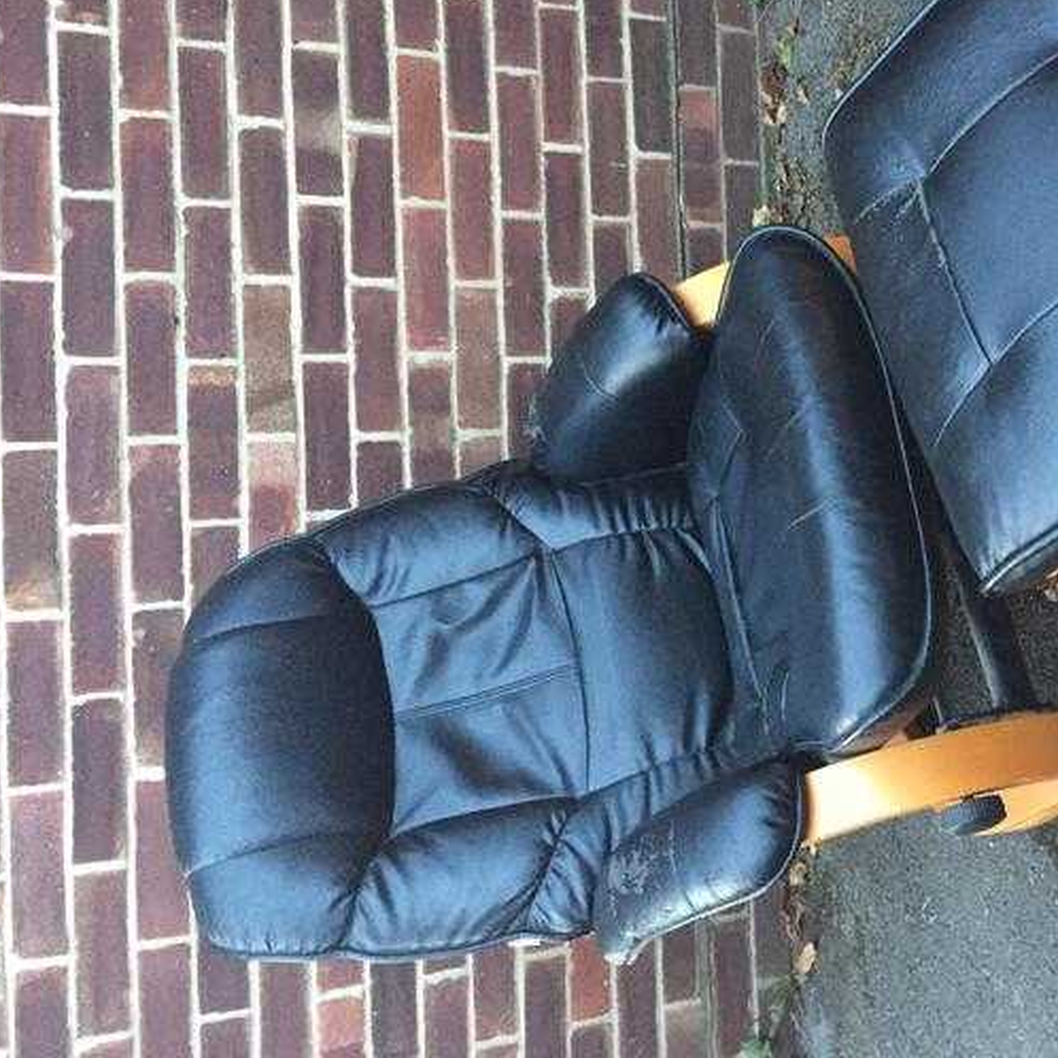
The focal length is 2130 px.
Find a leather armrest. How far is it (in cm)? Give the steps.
Position in the image: (700, 857)
Edges: (598, 931), (801, 778)
Span in the image = √((801 - 598)² + (931 - 778)²) = 254 px
Physical span ≈ 27.0 cm
Depth = focal length × physical span / span in the image = 2130 × 27.0 / 254 = 226.4 cm
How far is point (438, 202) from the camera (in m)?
3.246
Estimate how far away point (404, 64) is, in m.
3.232
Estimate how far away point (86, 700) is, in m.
2.943
